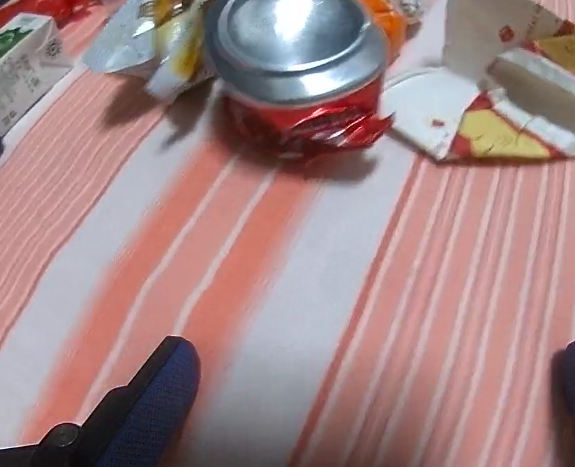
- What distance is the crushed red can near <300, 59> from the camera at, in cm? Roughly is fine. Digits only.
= 11
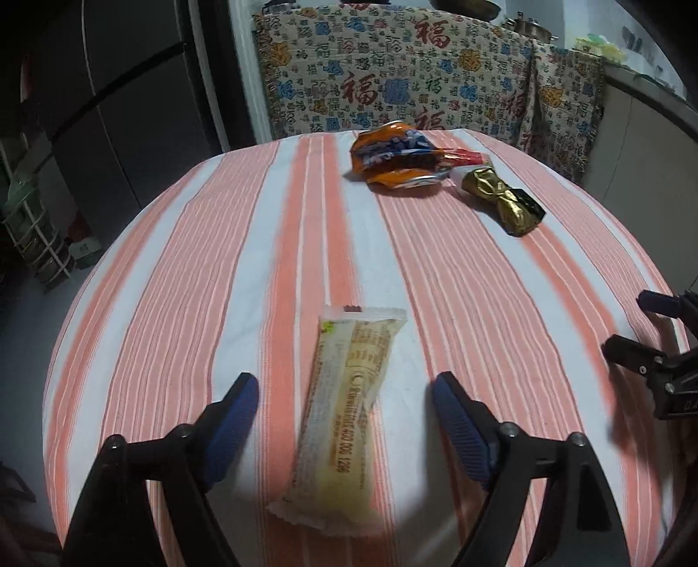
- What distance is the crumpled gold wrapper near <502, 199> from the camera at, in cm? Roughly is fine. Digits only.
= 19
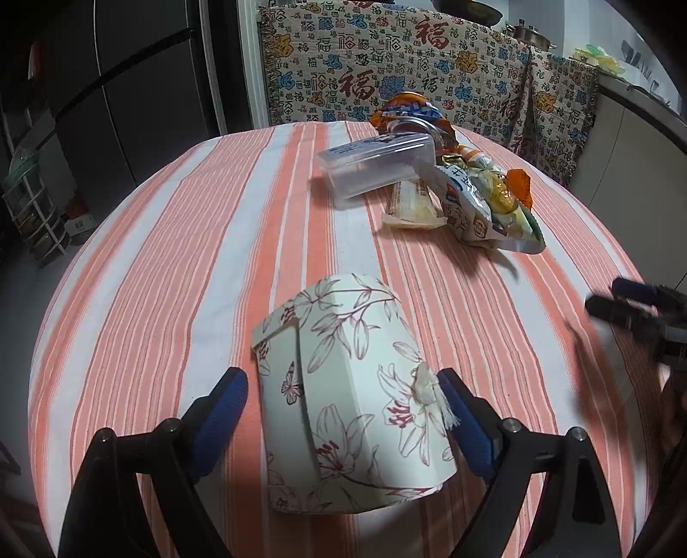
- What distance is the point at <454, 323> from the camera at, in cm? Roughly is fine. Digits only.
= 13
